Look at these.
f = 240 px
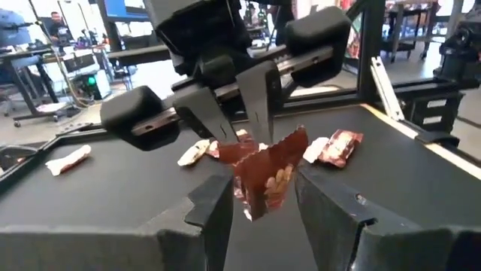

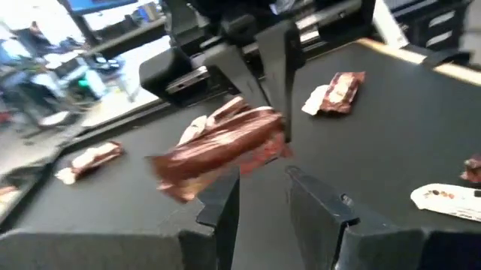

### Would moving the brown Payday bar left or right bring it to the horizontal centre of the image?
right

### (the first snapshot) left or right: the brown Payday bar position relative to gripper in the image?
right

